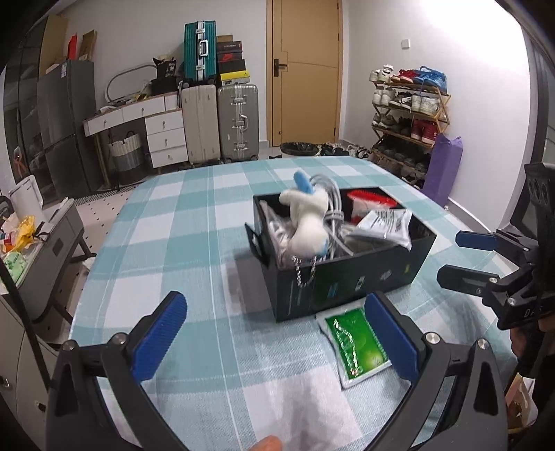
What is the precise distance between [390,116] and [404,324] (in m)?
1.938

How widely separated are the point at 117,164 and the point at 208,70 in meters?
1.158

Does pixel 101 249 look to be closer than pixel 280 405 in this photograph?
No

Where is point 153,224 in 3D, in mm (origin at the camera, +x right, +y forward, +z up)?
(-209, 319, 10)

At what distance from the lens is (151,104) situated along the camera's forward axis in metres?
1.316

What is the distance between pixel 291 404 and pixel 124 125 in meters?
2.438

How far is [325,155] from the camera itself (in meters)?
1.938

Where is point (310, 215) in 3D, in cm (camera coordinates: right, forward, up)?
(3.0, 18.5, 1.3)

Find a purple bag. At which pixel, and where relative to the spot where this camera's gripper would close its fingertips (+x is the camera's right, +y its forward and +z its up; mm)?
(442, 167), offset (1081, 896, 449)

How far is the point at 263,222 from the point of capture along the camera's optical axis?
19.5 cm

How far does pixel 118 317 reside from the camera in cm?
17.2

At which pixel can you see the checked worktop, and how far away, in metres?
(180, 222), 0.325 metres

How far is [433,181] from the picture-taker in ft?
3.701

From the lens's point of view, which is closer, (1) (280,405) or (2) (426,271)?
(1) (280,405)

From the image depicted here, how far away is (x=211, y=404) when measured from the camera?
12.0 cm

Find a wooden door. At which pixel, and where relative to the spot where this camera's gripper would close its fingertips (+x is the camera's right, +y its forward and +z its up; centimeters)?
[305,69], offset (33.0, 175.4, 184.6)

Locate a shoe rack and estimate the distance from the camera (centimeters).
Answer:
(409, 104), 110.9 centimeters

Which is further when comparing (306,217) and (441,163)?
(441,163)

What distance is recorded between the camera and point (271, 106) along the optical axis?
2.072 m

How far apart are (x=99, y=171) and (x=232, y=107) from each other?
1.475 metres

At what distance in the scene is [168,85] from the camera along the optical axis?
4.351 feet
